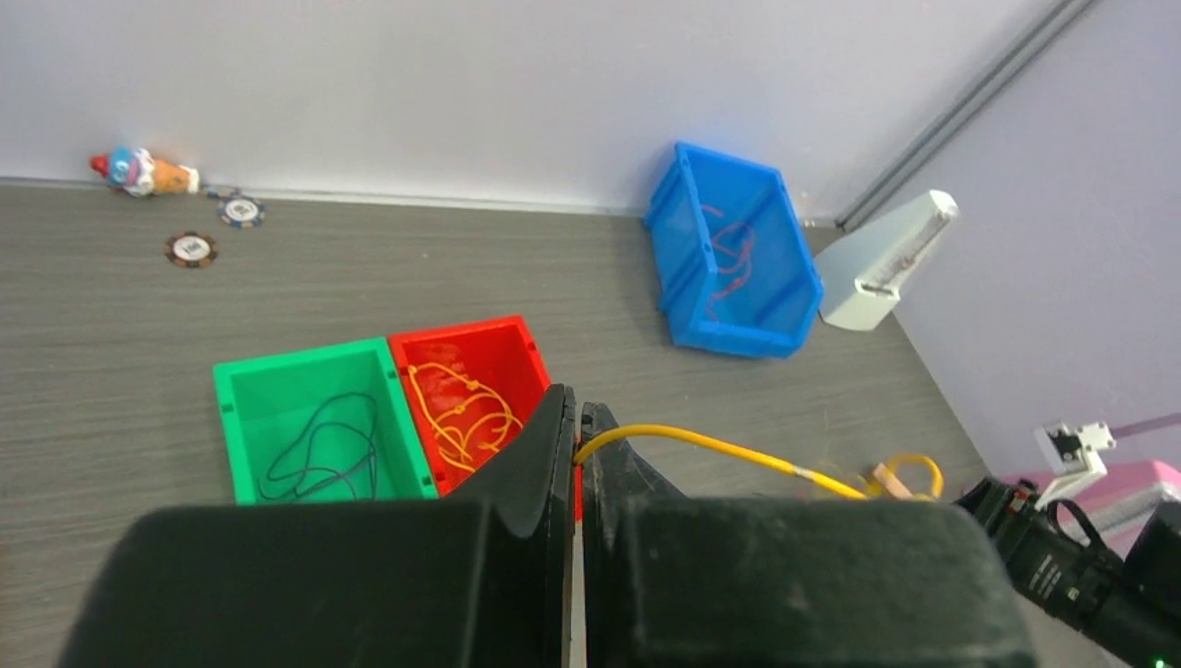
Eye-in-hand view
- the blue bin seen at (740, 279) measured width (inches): 7.6
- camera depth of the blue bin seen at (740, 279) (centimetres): 77.6
